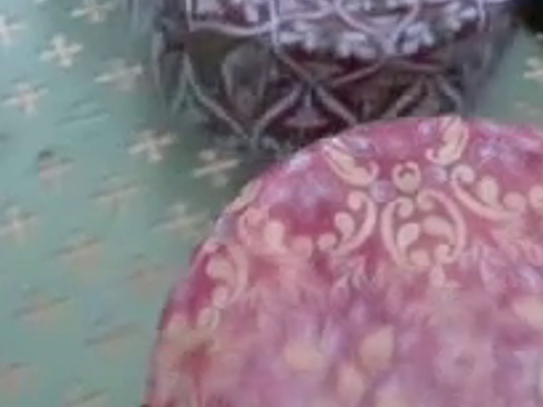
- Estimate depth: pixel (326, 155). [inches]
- 3.5 in
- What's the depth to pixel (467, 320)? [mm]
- 77 mm
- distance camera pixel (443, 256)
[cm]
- 8.1 cm
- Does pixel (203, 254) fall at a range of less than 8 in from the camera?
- yes
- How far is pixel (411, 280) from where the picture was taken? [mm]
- 80 mm
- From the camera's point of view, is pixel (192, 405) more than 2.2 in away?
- yes
